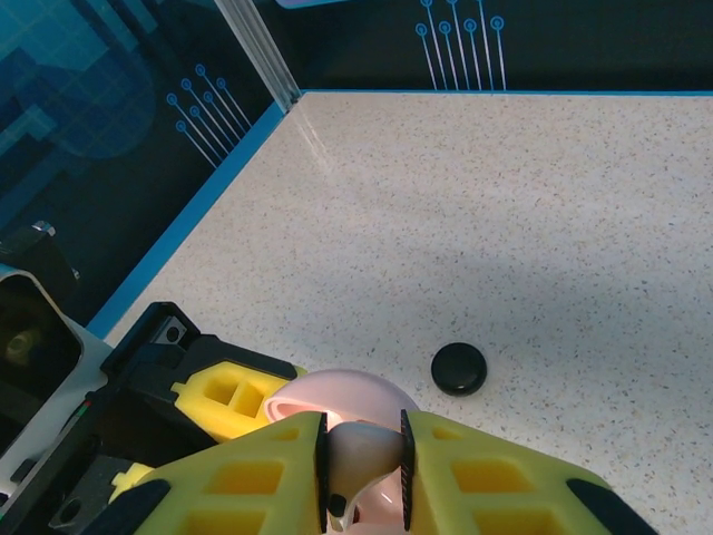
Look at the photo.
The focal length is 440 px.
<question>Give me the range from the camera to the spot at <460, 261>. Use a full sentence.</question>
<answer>The camera sees the spot at <460, 261> at a depth of 46.9 centimeters.</answer>
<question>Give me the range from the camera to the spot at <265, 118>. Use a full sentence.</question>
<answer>The camera sees the spot at <265, 118> at a depth of 83.6 centimeters.</answer>
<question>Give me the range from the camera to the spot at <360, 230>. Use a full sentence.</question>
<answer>The camera sees the spot at <360, 230> at a depth of 55.3 centimeters.</answer>
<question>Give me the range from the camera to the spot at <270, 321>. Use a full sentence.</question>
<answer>The camera sees the spot at <270, 321> at a depth of 52.1 centimeters.</answer>
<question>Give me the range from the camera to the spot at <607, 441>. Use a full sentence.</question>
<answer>The camera sees the spot at <607, 441> at a depth of 32.6 centimeters.</answer>
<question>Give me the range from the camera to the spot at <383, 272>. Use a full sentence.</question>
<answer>The camera sees the spot at <383, 272> at a depth of 50.0 centimeters.</answer>
